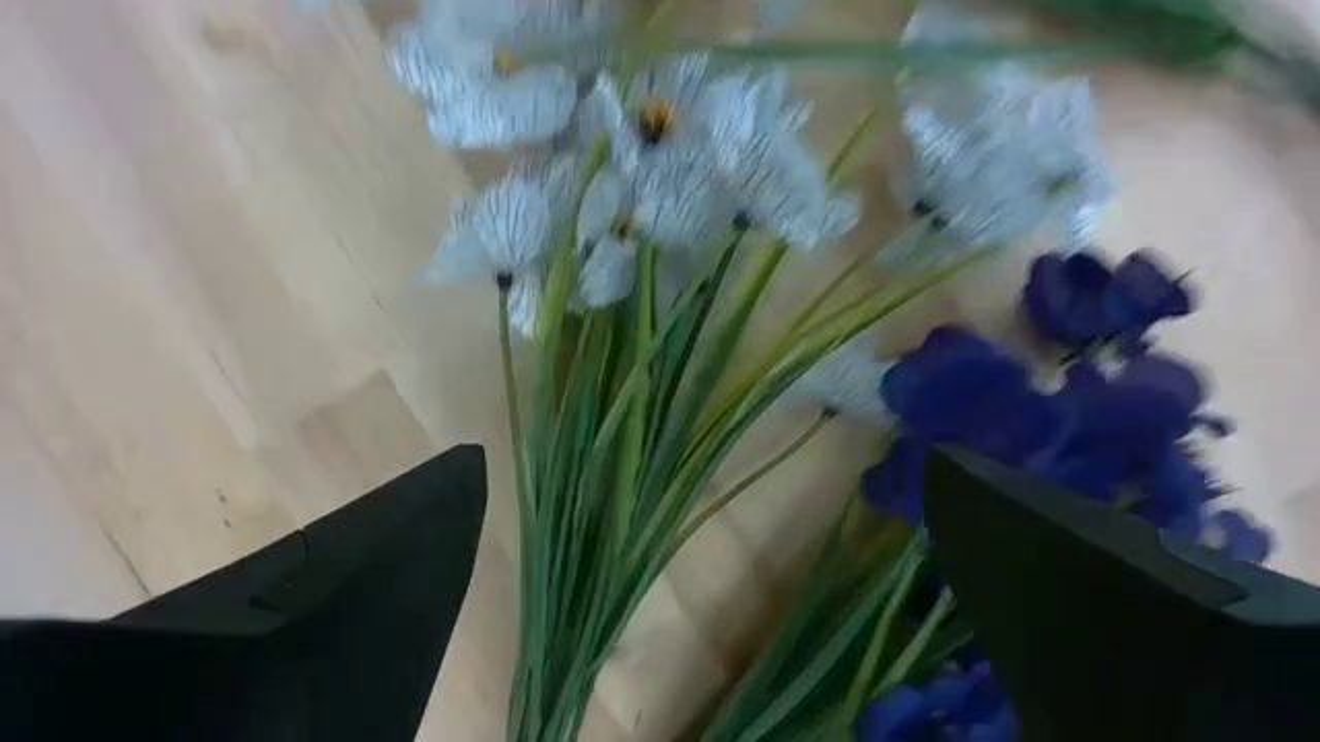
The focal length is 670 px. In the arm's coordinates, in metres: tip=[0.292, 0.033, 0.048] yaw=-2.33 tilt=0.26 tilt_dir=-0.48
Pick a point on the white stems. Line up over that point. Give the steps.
White stems: pixel (619, 392)
Going straight down, the gripper lands at: (716, 425)
Gap right in the picture ≈ -0.022 m
Gap up in the picture ≈ 0.008 m
Picture right, in the arm's axes = (cos(yaw), sin(yaw)) = (cos(-2.33), sin(-2.33)) = (-0.688, -0.725)
Picture up, in the arm's axes = (-sin(yaw), cos(yaw)) = (0.725, -0.688)
Move = gap right * picture right + gap up * picture up = -0.022 * (-0.688, -0.725) + 0.008 * (0.725, -0.688) = (0.021, 0.010) m
Goal = tip + move = (0.292, 0.033) + (0.021, 0.010) = (0.313, 0.043) m
Distance to move = sqrt(0.021^2 + 0.010^2) = 0.023 m
Lined up before the move (within 0.02 m)? 0.023 >= 0.02, so no
